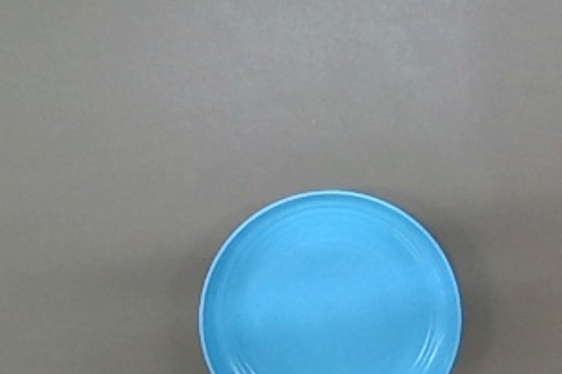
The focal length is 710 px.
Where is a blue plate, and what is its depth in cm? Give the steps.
Position in the image: (331, 318)
Edges: (199, 319), (460, 319)
Apparent size = 460 - 199 = 261 px
Actual size ~ 19.7 cm
Depth = focal length * actual size / apparent size = 710 * 19.7 / 261 = 53.6 cm
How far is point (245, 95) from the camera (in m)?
0.545
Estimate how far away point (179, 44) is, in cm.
54.1
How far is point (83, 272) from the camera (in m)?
0.549
